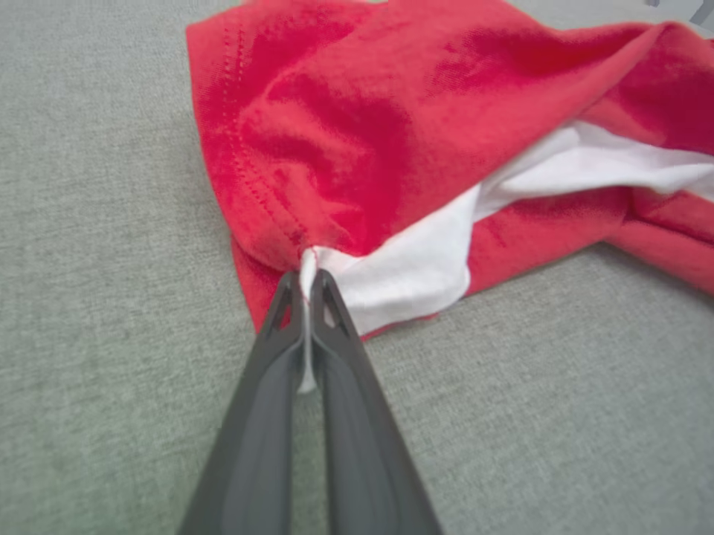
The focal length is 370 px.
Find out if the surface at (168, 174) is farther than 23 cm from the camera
No
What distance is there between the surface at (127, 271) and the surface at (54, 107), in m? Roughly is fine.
0.09
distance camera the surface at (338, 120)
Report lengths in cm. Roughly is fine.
11
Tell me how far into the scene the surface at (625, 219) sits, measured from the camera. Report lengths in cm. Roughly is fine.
15
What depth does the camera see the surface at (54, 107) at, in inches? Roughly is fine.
5
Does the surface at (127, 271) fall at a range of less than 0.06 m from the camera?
No
